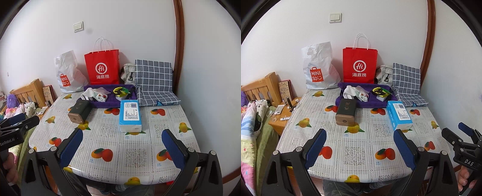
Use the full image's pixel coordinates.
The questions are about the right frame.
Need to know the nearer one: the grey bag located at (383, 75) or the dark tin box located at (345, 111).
The dark tin box.
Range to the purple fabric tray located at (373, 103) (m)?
About 0.490 meters.
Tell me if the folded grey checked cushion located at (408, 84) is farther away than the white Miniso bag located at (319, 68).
Yes.
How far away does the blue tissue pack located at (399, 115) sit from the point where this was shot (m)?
About 0.399 meters.
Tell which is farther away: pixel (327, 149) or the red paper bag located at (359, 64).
The red paper bag located at (359, 64).
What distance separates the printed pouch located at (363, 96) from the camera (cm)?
About 53.0 centimeters.
